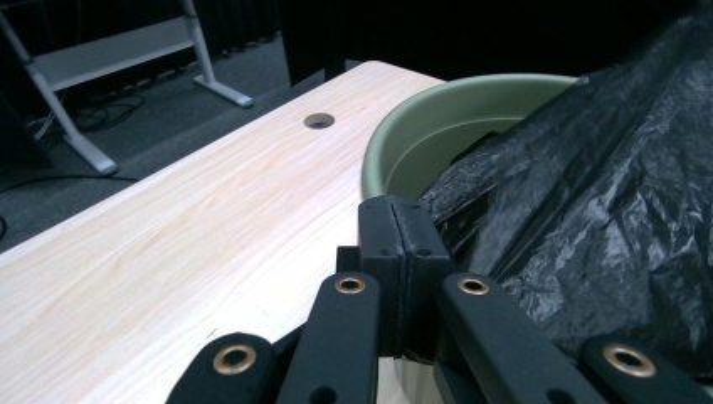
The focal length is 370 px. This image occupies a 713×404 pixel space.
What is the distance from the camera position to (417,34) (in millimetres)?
1478

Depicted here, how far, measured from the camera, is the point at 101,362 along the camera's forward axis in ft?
1.015

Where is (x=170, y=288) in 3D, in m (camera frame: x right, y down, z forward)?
(-0.186, 0.086, 0.363)

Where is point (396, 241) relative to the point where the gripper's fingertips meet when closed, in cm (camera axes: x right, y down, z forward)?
(0.0, 0.2, -2.6)

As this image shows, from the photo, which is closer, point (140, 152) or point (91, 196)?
point (91, 196)

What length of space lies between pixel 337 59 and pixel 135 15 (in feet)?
3.681

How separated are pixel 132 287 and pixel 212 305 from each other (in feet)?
0.296

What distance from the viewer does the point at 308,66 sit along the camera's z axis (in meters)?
1.724

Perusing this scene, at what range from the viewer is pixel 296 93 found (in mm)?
2034

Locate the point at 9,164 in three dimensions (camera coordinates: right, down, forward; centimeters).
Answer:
(-140.6, -15.4, 146.8)

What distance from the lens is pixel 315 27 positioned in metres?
1.604

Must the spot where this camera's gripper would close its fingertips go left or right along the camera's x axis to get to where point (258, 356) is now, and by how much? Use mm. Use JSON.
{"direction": "left", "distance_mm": 25}

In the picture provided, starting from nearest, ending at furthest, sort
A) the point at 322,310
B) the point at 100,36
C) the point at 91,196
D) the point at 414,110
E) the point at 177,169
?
the point at 322,310 → the point at 414,110 → the point at 177,169 → the point at 91,196 → the point at 100,36

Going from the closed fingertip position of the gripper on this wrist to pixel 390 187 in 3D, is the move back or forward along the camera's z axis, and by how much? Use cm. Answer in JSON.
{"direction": "forward", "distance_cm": 10.9}

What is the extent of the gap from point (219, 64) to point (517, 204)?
2552 millimetres

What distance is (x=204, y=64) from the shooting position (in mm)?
2041

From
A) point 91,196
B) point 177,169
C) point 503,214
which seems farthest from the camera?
point 91,196

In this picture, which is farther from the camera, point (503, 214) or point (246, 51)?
point (246, 51)

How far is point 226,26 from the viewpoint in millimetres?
2361

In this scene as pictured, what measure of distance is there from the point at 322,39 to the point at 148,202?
140.2 centimetres

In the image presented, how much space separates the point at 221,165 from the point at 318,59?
4.440ft

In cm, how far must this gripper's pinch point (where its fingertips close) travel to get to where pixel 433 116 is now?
15.4

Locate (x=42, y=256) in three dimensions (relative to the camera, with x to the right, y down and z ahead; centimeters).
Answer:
(-34.1, 5.9, 39.3)

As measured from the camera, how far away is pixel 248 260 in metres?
0.387

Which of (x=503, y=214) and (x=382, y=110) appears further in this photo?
(x=382, y=110)

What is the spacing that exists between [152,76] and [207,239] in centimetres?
224.4

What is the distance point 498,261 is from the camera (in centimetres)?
12.0
